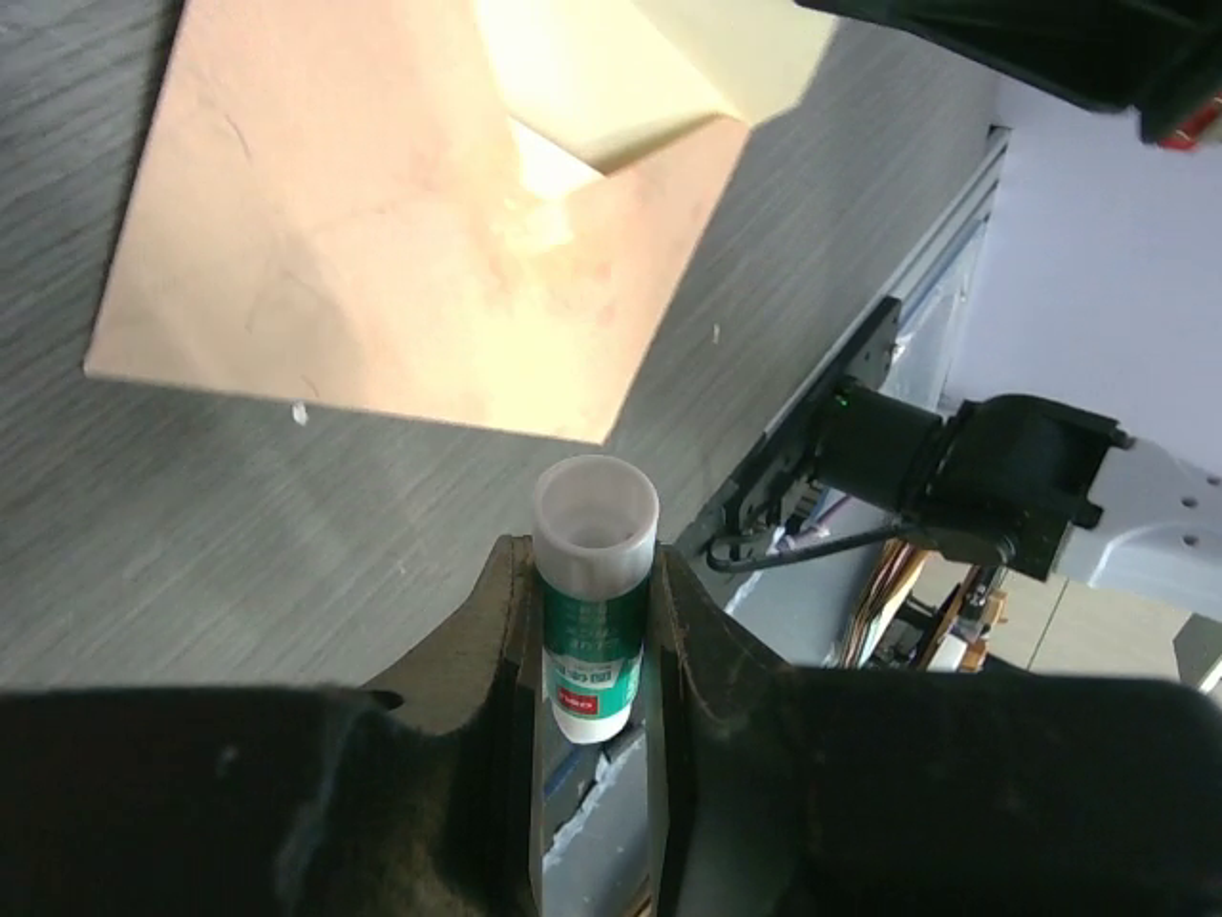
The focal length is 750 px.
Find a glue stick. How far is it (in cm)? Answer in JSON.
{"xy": [596, 505], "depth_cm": 11.2}
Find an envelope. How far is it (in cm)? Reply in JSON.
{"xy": [367, 230], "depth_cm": 15.3}
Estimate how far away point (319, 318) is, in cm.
15.3
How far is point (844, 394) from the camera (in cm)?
43.2
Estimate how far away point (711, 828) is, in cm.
6.8
